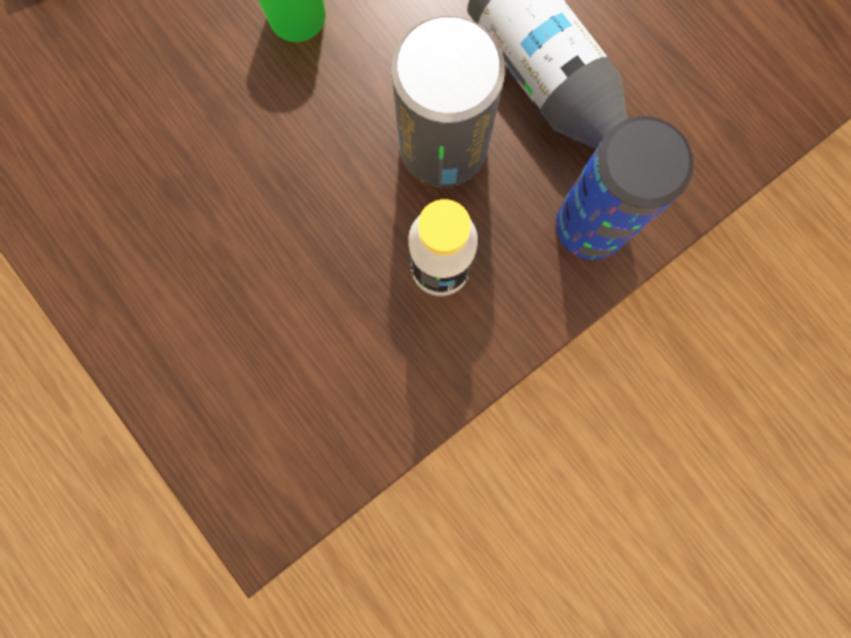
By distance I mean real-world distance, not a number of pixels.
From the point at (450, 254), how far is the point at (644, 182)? 11.4 centimetres.
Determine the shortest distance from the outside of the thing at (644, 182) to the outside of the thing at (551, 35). 0.9 centimetres.
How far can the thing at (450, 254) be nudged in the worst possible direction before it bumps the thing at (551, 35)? 10.4 centimetres.
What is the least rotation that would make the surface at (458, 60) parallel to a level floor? 0°.
